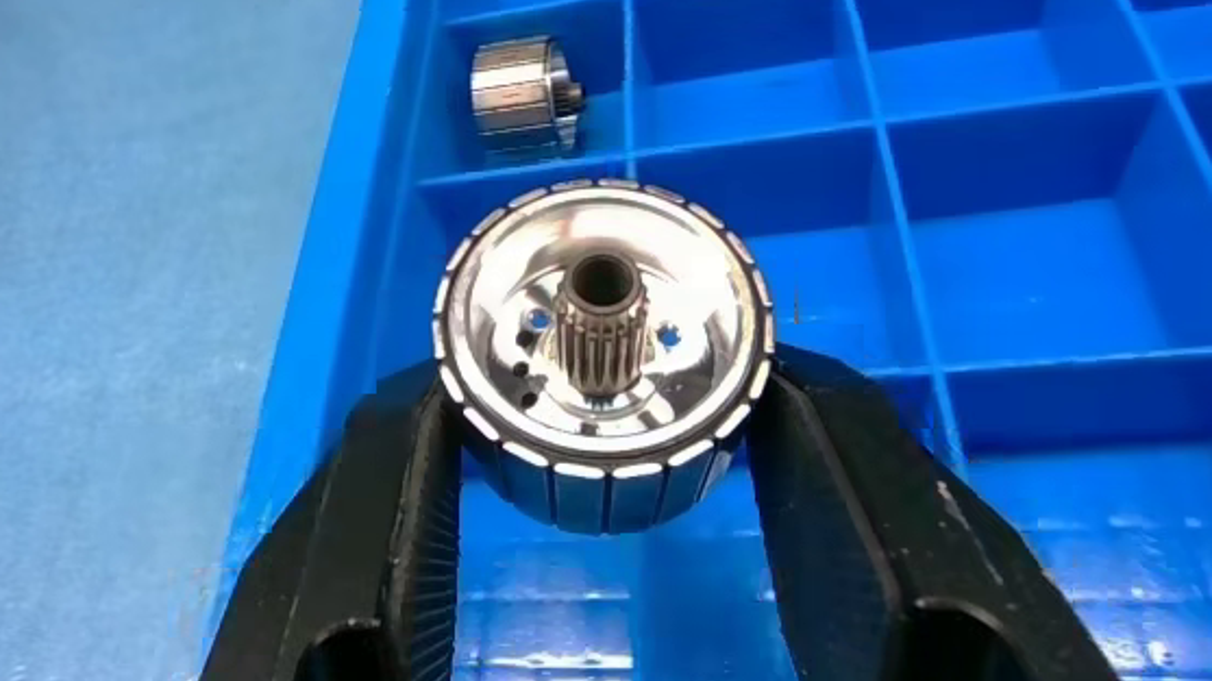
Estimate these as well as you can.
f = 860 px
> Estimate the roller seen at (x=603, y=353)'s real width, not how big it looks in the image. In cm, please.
3.6
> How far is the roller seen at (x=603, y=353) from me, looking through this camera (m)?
0.090
